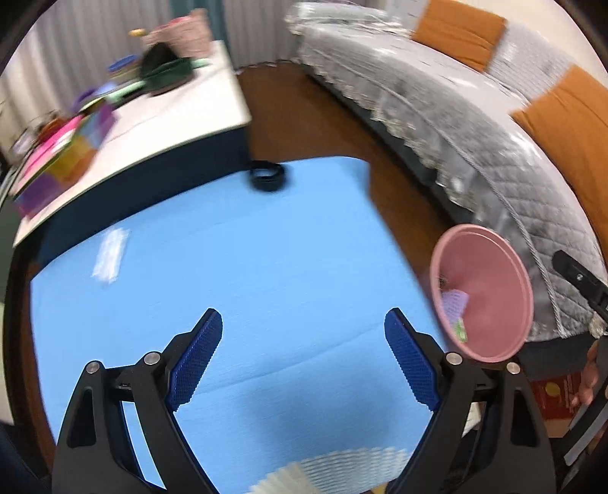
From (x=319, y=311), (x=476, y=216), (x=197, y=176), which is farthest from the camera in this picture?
(x=476, y=216)

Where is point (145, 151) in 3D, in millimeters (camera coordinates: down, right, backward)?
(-141, -232, -262)

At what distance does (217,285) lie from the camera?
270 millimetres

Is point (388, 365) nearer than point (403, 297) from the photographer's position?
Yes

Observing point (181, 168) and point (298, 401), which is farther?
point (181, 168)

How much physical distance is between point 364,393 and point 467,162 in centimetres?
57.3

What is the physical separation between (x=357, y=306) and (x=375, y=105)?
0.79 metres

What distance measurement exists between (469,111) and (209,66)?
70.5cm

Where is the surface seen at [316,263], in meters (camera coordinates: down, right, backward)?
(0.018, 0.014, -0.286)

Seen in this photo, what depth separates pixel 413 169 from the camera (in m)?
0.71

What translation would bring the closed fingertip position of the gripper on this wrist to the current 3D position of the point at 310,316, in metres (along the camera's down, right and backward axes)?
(0.042, 0.006, -0.123)

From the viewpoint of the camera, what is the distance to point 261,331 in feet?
0.80

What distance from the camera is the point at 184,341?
0.258ft

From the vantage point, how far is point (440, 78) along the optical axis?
0.44 m

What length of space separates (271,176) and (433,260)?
274 millimetres

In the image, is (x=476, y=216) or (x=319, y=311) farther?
(x=476, y=216)

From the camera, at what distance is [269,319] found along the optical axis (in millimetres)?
251

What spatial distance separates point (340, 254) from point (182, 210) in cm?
24.2

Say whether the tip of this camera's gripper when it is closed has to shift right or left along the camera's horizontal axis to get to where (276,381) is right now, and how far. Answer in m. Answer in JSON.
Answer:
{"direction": "left", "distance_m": 0.030}

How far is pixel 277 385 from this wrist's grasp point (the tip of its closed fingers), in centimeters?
14.1

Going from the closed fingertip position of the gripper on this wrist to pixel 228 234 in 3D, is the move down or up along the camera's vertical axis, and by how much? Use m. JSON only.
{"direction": "up", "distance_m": 0.053}

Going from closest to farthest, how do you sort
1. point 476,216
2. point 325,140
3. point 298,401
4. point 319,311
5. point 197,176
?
1. point 298,401
2. point 319,311
3. point 197,176
4. point 476,216
5. point 325,140

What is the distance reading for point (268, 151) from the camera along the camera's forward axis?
0.88 meters

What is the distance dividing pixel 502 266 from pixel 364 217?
33.3 centimetres

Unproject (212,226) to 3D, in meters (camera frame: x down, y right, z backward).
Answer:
(-0.030, -0.129, -0.310)

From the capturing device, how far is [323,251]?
0.29 metres

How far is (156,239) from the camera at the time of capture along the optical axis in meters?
0.30
